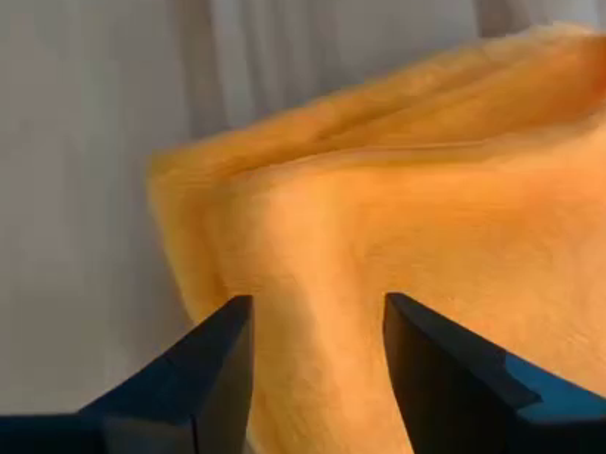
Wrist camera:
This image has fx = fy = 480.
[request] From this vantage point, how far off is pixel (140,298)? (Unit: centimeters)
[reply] Roughly 13.8 centimeters.
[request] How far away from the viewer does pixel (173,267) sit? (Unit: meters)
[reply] Roughly 0.134 meters.
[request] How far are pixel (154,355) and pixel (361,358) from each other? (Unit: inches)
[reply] Roughly 2.4 inches.
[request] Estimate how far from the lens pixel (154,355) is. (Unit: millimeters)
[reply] Roughly 137 millimeters.
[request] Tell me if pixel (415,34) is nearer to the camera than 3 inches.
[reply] No.
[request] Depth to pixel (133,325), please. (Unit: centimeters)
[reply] Roughly 13.7 centimeters.
